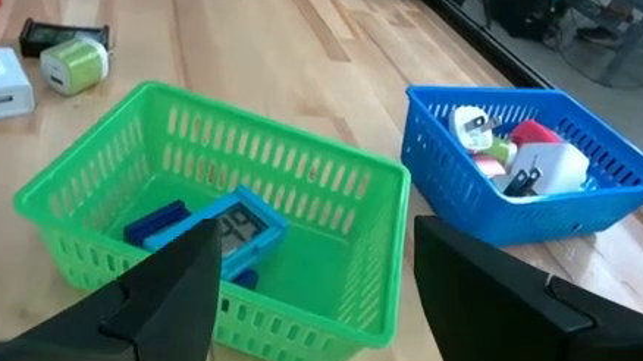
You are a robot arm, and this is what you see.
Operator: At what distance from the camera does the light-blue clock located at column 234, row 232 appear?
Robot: Approximately 23.0 centimeters.
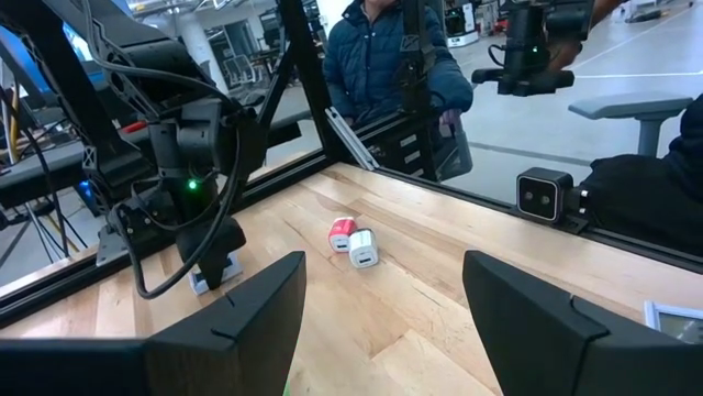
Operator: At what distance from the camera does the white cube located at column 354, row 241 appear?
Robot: Approximately 39.1 centimeters.
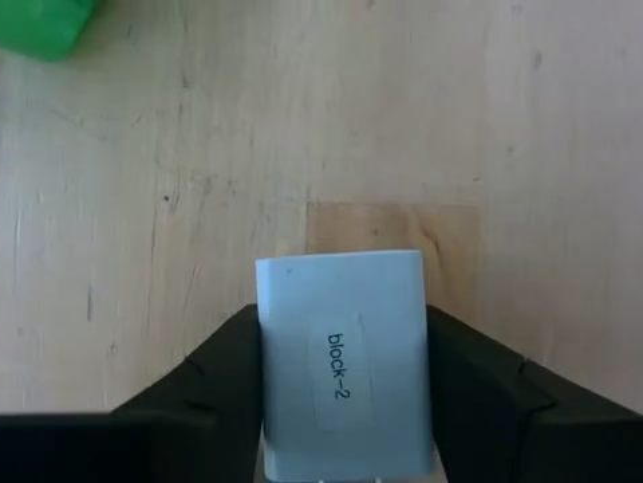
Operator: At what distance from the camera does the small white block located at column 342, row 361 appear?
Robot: Approximately 8.5 centimeters.
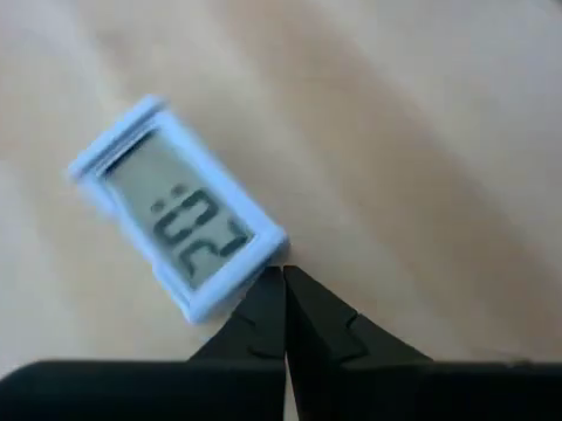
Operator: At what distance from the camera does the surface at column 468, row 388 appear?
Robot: Approximately 3.7 centimeters.
